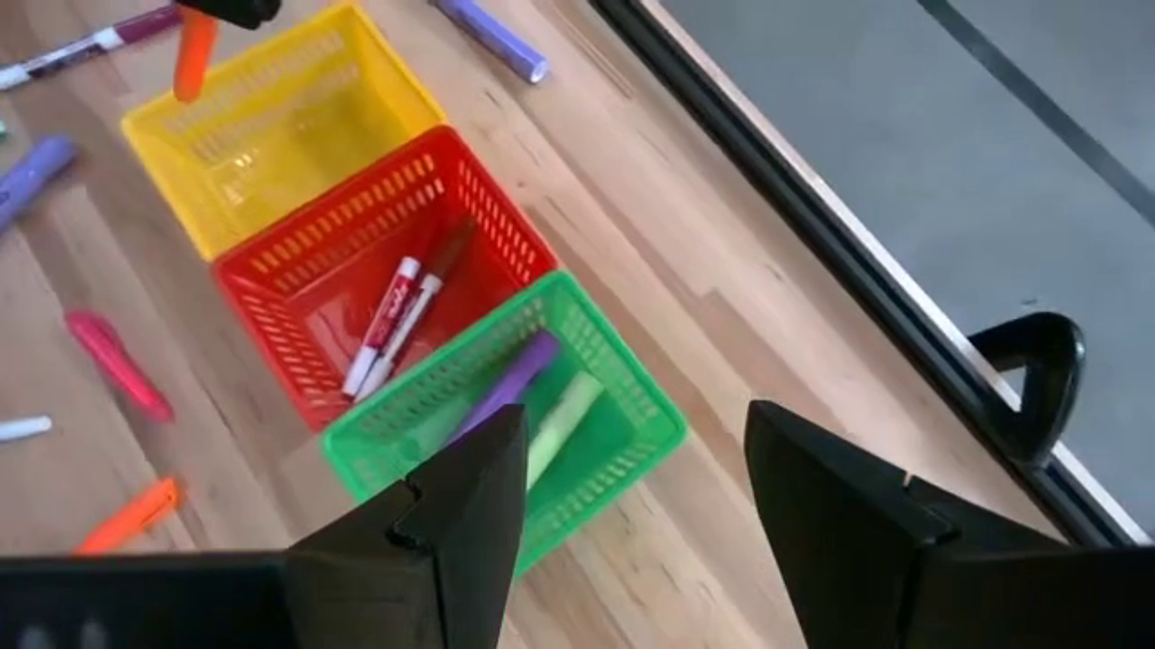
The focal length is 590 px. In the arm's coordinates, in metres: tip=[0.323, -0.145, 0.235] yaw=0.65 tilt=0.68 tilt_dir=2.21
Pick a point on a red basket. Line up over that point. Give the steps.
Red basket: pixel (302, 278)
Where the gripper would land: (603, 483)
Gap right in the picture ≈ -0.181 m
Gap up in the picture ≈ 0.119 m
Picture right, in the arm's axes = (cos(yaw), sin(yaw)) = (cos(0.65), sin(0.65)) = (0.796, 0.605)
Picture up, in the arm's axes = (-sin(yaw), cos(yaw)) = (-0.605, 0.796)
Move = gap right × picture right + gap up × picture up = -0.181 × (0.796, 0.605) + 0.119 × (-0.605, 0.796) = (-0.216, -0.015) m
Target = tip + move = (0.323, -0.145) + (-0.216, -0.015) = (0.107, -0.160) m
Distance to move = √((-0.216)² + (-0.015)²) = 0.217 m
Already lined up (within 0.02 m)? 0.217 ≥ 0.02, so no
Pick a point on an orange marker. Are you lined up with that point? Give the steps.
Orange marker: pixel (154, 503)
Where the gripper would land: (603, 483)
Gap right in the picture ≈ -0.247 m
Gap up in the picture ≈ -0.012 m
Picture right, in the arm's axes = (cos(yaw), sin(yaw)) = (cos(0.65), sin(0.65)) = (0.796, 0.605)
Picture up, in the arm's axes = (-sin(yaw), cos(yaw)) = (-0.605, 0.796)
Move = gap right × picture right + gap up × picture up = -0.247 × (0.796, 0.605) + (-0.012) × (-0.605, 0.796) = (-0.189, -0.159) m
Target = tip + move = (0.323, -0.145) + (-0.189, -0.159) = (0.134, -0.304) m
Distance to move = √((-0.189)² + (-0.159)²) = 0.247 m
Lined up (within 0.02 m)? 0.247 ≥ 0.02, so no
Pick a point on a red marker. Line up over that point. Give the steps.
Red marker: pixel (91, 327)
Where the gripper would land: (603, 483)
Gap right in the picture ≈ -0.301 m
Gap up in the picture ≈ 0.087 m
Picture right, in the arm's axes = (cos(yaw), sin(yaw)) = (cos(0.65), sin(0.65)) = (0.796, 0.605)
Picture up, in the arm's axes = (-sin(yaw), cos(yaw)) = (-0.605, 0.796)
Move = gap right × picture right + gap up × picture up = -0.301 × (0.796, 0.605) + 0.087 × (-0.605, 0.796) = (-0.292, -0.113) m
Target = tip + move = (0.323, -0.145) + (-0.292, -0.113) = (0.031, -0.258) m
Distance to move = √((-0.292)² + (-0.113)²) = 0.313 m
Already lined up (within 0.02 m)? 0.313 ≥ 0.02, so no
